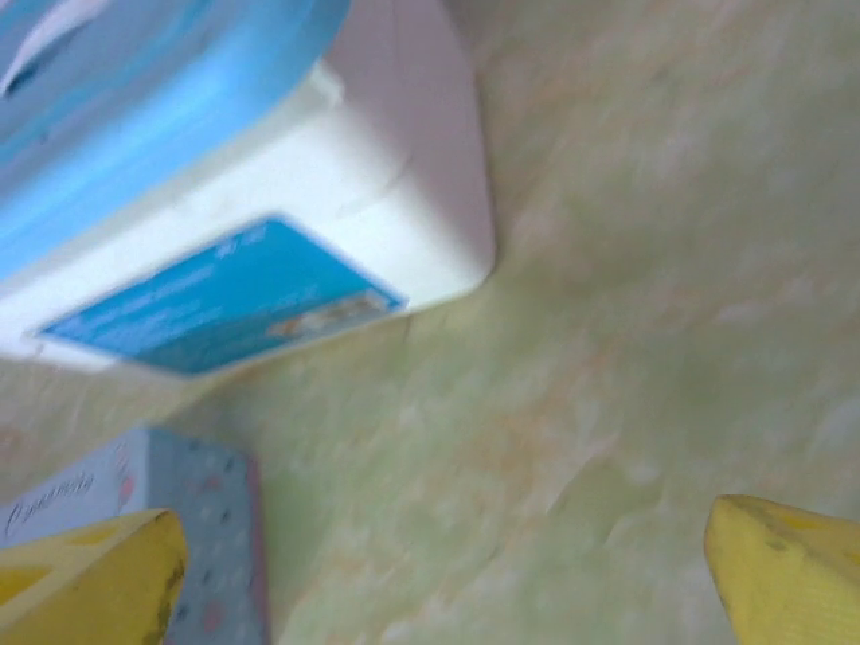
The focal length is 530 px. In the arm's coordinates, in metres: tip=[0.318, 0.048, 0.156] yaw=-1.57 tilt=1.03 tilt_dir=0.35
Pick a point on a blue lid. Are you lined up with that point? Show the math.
Blue lid: at (141, 88)
Where the gripper would land if lowered vertically: (631, 568)
Offset right in the image ≈ -0.069 m
Offset up in the image ≈ 0.117 m
Image right, in the arm's axes = (cos(yaw), sin(yaw)) = (cos(-1.57), sin(-1.57)) = (0.001, -1.000)
Image up, in the arm's axes = (-sin(yaw), cos(yaw)) = (1.000, 0.001)
Move = offset right × image right + offset up × image up = -0.069 × (0.001, -1.000) + 0.117 × (1.000, 0.001) = (0.117, 0.069) m
New position = tip + move = (0.318, 0.048) + (0.117, 0.069) = (0.435, 0.117) m
Length of the move = √(0.117² + 0.069²) = 0.136 m
Lined up (within 0.02 m)? 0.136 ≥ 0.02, so no
